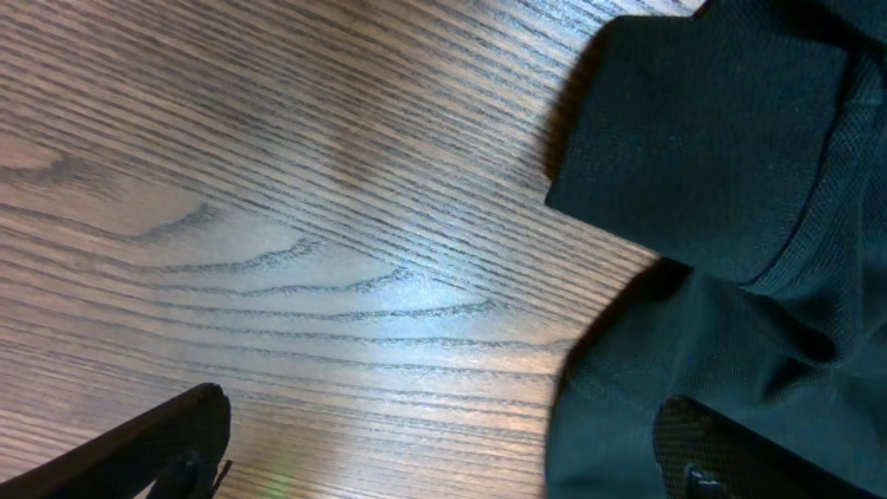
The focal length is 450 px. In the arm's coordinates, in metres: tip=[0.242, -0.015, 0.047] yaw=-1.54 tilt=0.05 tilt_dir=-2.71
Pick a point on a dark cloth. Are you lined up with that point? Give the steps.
Dark cloth: pixel (725, 167)
Going straight down, the gripper lands at: (440, 269)
Offset right in the picture: about 0.072 m
Offset up in the picture: about 0.041 m
Picture right, in the arm's axes = (cos(yaw), sin(yaw)) = (cos(-1.54), sin(-1.54)) = (0.031, -1.000)
Picture up, in the arm's axes = (-sin(yaw), cos(yaw)) = (1.000, 0.031)
Move = offset right * picture right + offset up * picture up = 0.072 * (0.031, -1.000) + 0.041 * (1.000, 0.031) = (0.043, -0.071) m
Target = tip + move = (0.242, -0.015) + (0.043, -0.071) = (0.285, -0.086) m
Length of the move = sqrt(0.043^2 + (-0.071)^2) = 0.083 m
Lined up (within 0.02 m)? 0.083 >= 0.02, so no
